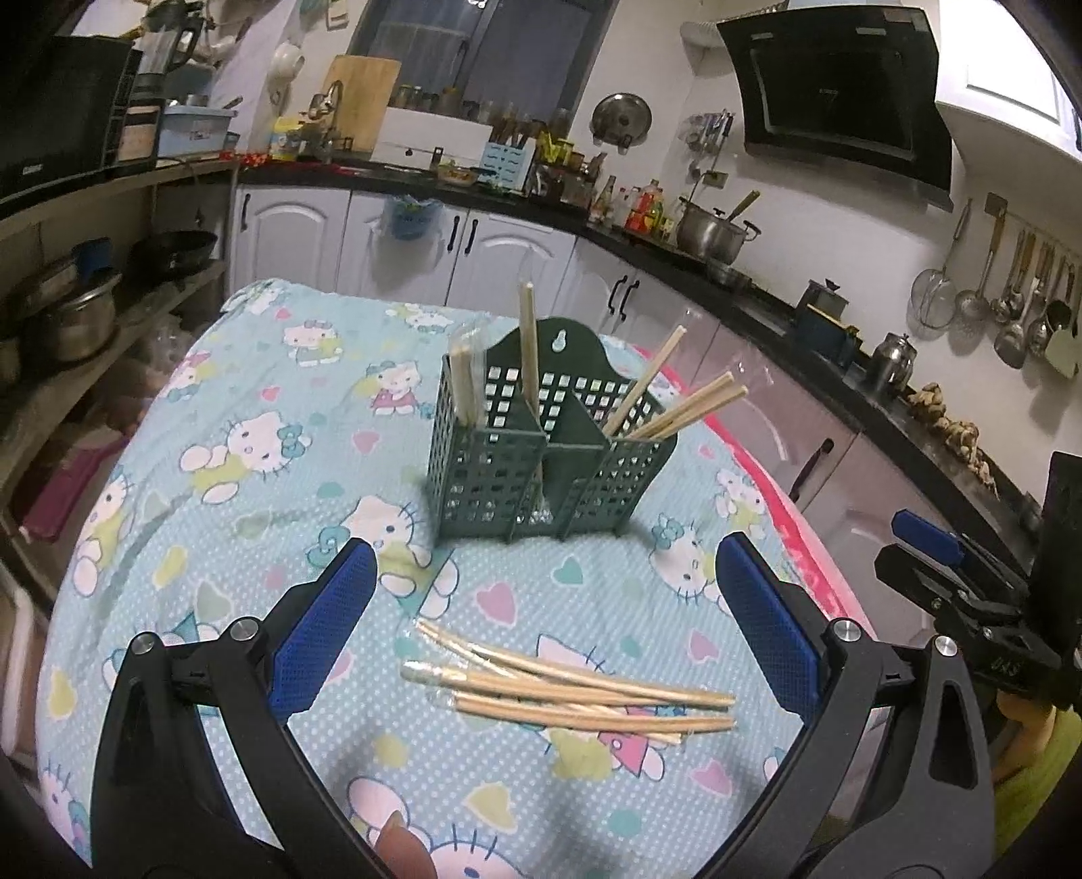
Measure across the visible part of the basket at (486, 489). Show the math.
Actual size ≈ 17.7 cm
Opposite edges: (546, 319), (555, 536)
Apparent size = √((555 - 546)² + (536 - 319)²) = 217 px
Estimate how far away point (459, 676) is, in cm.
21.2
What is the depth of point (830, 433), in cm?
55.2
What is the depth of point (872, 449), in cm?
47.7
